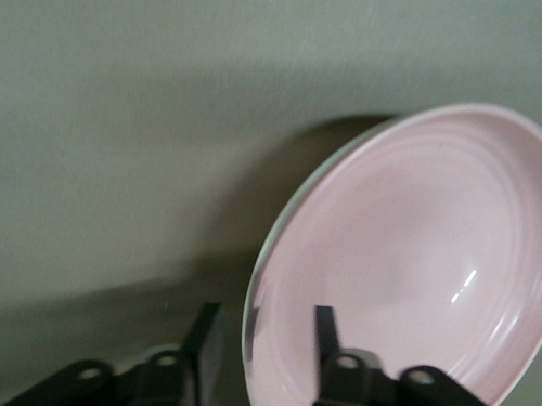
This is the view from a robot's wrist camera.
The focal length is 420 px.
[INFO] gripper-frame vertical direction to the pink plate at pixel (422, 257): up
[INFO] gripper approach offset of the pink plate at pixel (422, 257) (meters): 0.05
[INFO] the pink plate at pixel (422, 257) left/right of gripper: right
